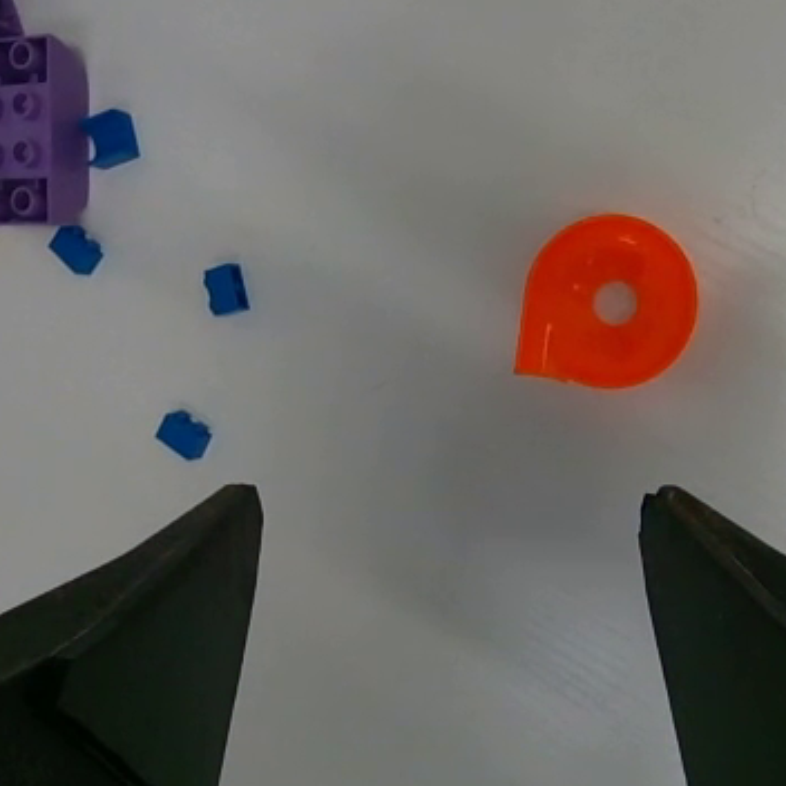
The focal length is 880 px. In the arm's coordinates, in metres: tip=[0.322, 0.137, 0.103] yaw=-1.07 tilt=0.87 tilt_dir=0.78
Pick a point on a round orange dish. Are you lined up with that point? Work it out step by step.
Round orange dish: at (570, 344)
Going straight down, the gripper lands at: (579, 438)
Offset right in the picture ≈ 0.001 m
Offset up in the picture ≈ 0.028 m
Picture right, in the arm's axes = (cos(yaw), sin(yaw)) = (cos(-1.07), sin(-1.07)) = (0.480, -0.877)
Picture up, in the arm's axes = (-sin(yaw), cos(yaw)) = (0.877, 0.480)
Move = offset right · picture right + offset up · picture up = 0.001 · (0.480, -0.877) + 0.028 · (0.877, 0.480) = (0.025, 0.013) m
New position = tip + move = (0.322, 0.137) + (0.025, 0.013) = (0.347, 0.150) m
Distance to move = √(0.025² + 0.013²) = 0.028 m
Lined up (within 0.02 m)? 0.028 ≥ 0.02, so no
